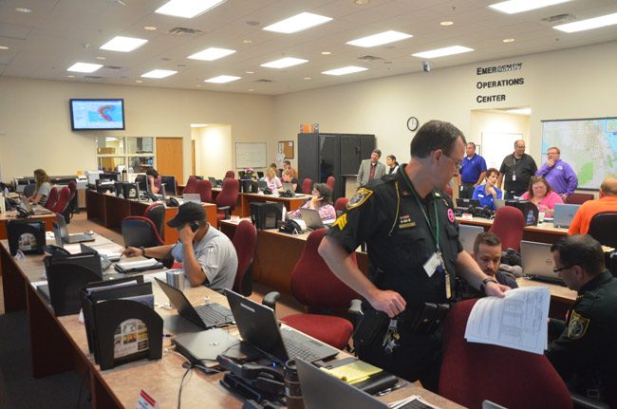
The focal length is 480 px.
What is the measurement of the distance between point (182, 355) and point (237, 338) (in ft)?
0.79

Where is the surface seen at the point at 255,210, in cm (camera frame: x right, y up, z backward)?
(-62, -7, -565)

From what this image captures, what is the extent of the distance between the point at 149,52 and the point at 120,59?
3.31 feet

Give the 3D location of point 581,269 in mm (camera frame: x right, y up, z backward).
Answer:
(1317, -316, -2318)

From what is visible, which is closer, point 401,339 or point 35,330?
point 401,339

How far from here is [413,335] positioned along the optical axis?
1926 mm

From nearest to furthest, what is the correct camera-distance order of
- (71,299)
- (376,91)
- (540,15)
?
(71,299)
(540,15)
(376,91)

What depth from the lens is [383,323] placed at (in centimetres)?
188

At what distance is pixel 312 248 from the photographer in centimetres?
340

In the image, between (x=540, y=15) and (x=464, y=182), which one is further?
(x=464, y=182)

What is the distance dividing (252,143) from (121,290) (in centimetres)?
1457

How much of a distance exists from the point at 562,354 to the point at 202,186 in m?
8.36

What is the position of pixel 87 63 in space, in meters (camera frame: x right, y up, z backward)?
(-4.79, 3.07, -10.43)

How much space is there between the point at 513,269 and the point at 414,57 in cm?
715

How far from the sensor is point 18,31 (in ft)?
25.0

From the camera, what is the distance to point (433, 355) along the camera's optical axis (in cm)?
197

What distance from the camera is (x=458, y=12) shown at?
21.5 feet

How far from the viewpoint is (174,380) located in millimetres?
1787

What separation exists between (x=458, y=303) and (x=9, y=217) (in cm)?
692

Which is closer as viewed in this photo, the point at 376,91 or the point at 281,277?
the point at 281,277

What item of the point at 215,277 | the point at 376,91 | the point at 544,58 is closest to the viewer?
the point at 215,277

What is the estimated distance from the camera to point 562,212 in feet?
18.7

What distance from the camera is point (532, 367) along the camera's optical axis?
5.20ft
